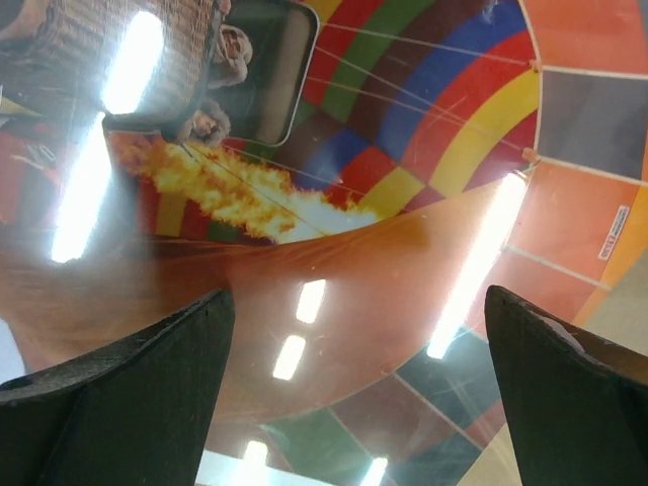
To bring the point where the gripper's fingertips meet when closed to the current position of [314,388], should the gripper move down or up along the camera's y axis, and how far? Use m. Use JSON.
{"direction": "down", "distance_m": 0.039}

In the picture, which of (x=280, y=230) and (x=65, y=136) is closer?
(x=65, y=136)

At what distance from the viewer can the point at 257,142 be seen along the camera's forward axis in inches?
5.38

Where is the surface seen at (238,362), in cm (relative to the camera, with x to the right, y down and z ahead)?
(-3.1, 4.4, 16.5)

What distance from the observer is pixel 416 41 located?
0.439ft

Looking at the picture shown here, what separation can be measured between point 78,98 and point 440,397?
6.86 inches

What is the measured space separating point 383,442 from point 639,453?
0.478ft

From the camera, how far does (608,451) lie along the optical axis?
2.79 inches

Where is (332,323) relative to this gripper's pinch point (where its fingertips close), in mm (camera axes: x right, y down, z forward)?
(-8, 12, 18)

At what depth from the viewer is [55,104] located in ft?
0.41

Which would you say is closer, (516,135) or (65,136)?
(65,136)

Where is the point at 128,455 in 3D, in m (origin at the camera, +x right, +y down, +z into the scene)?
(-0.037, 0.041, 0.087)

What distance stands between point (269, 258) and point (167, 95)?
0.06 m

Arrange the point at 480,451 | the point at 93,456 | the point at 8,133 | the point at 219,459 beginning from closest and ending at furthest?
the point at 93,456 < the point at 8,133 < the point at 219,459 < the point at 480,451

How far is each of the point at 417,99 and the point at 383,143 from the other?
0.02m

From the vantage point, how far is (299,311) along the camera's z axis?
0.16m

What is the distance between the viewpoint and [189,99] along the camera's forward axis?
0.423 feet

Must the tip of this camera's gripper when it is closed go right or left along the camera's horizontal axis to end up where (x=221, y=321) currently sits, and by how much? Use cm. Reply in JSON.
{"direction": "left", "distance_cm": 4.3}

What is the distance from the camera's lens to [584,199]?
0.548 feet

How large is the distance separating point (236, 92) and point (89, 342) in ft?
0.31

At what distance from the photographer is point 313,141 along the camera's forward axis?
0.14m

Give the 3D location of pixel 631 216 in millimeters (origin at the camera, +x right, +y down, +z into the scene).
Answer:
(130, -11, 174)

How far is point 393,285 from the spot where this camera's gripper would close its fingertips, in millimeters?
23

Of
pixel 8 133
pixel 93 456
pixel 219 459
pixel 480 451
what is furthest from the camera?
pixel 480 451

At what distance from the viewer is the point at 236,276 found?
152 mm

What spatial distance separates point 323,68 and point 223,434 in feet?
0.46
